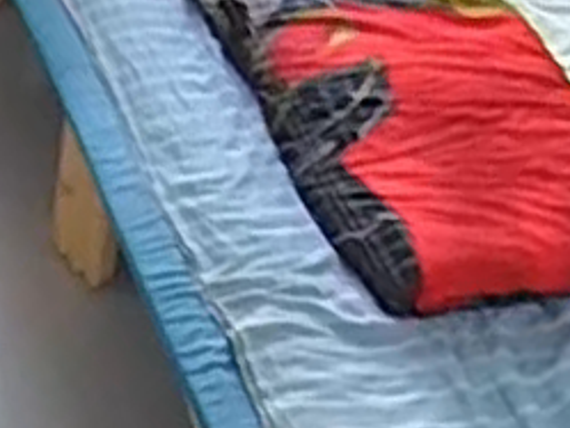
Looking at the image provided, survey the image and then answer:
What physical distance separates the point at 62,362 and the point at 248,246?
78.9 centimetres

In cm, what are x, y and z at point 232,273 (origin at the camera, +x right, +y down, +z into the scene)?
(-6.3, 7.1, 159.3)

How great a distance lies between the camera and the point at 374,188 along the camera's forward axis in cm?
168.8

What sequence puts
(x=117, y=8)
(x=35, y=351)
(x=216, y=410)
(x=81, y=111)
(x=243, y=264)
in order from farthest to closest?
1. (x=35, y=351)
2. (x=117, y=8)
3. (x=81, y=111)
4. (x=243, y=264)
5. (x=216, y=410)

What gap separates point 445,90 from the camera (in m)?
1.816

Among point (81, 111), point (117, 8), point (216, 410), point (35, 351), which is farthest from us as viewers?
point (35, 351)

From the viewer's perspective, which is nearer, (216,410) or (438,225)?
(216,410)

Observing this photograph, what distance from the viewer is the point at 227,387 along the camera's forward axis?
4.771 ft

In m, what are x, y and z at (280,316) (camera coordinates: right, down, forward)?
(-0.005, 0.119, 1.541)

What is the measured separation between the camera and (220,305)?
5.083 feet

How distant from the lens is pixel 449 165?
1.712 m

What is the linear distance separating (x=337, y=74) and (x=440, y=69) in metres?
0.139

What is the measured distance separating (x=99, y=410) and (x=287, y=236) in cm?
60.8

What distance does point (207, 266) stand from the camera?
62.77 inches

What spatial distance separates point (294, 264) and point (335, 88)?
0.320m

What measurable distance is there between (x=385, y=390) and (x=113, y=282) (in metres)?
0.751

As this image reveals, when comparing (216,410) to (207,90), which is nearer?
(216,410)

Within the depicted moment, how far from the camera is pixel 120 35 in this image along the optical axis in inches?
76.86

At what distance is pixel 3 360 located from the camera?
8.207 feet

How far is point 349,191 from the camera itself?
5.580ft

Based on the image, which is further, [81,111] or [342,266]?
[81,111]

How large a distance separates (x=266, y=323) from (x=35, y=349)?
3.347 ft

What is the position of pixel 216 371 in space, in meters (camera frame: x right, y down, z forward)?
(-0.076, 0.175, 1.471)
